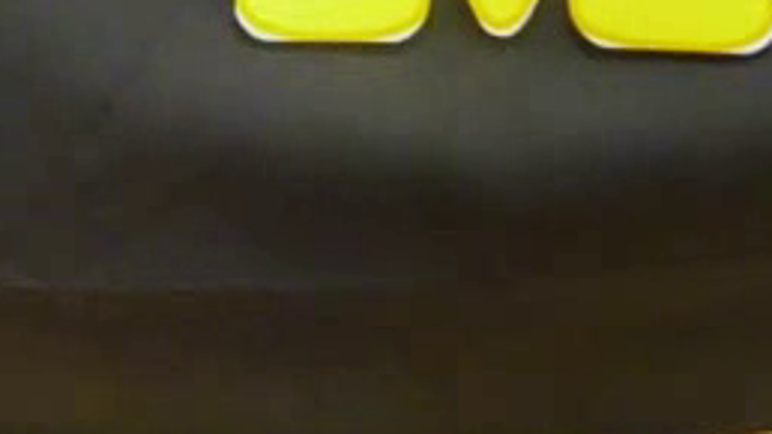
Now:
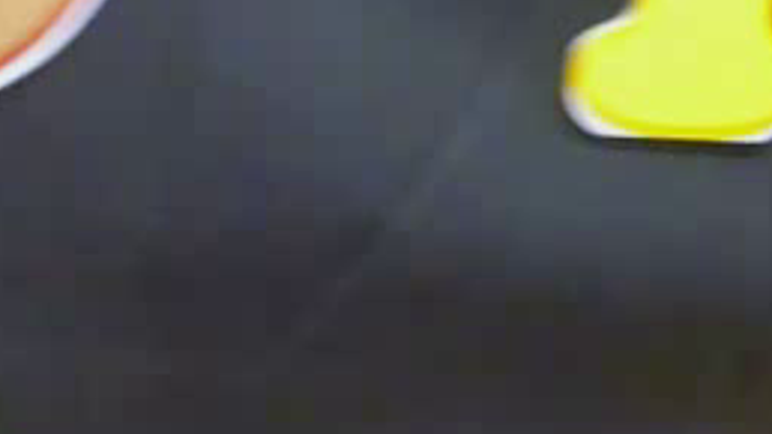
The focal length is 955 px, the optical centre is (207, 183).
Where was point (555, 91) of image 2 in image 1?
[229, 12]
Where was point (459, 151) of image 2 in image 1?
[165, 55]
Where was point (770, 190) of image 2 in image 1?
[418, 77]
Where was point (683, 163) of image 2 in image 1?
[337, 58]
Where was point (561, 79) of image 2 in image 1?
[232, 4]
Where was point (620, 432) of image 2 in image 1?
[338, 273]
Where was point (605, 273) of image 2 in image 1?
[286, 141]
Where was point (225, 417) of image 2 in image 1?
[36, 251]
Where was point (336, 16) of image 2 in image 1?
out of view
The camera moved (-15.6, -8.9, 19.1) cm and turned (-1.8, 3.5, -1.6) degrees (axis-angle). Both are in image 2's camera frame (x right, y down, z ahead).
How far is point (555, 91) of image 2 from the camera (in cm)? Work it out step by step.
Same point in image 1: (229, 12)
Lens distortion: too large to triangulate
Depth ≈ 35.7 cm
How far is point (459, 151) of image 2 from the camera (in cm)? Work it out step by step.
Same point in image 1: (165, 55)
Lens distortion: too large to triangulate
Depth ≈ 36.3 cm
